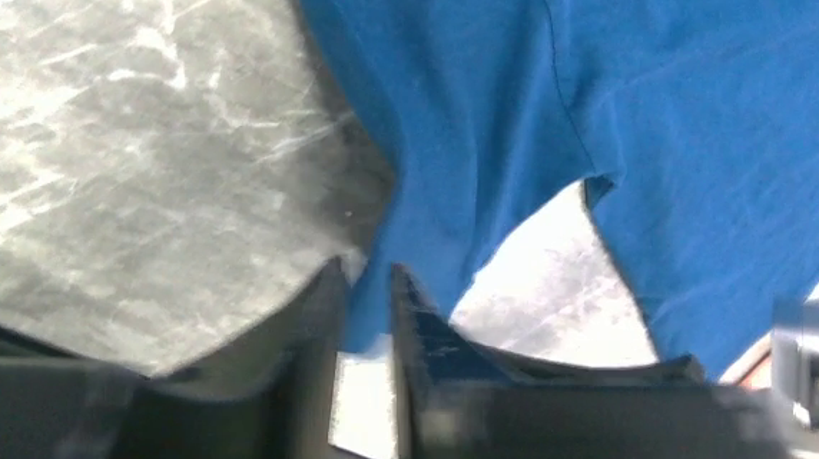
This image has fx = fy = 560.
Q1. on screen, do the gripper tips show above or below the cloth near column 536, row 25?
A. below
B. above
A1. A. below

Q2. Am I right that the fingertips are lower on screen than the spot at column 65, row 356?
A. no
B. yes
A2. A. no

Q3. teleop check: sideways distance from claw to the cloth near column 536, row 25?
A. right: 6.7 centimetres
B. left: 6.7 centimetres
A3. A. right: 6.7 centimetres

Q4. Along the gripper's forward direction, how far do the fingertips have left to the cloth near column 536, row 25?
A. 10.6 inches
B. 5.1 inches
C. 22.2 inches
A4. B. 5.1 inches

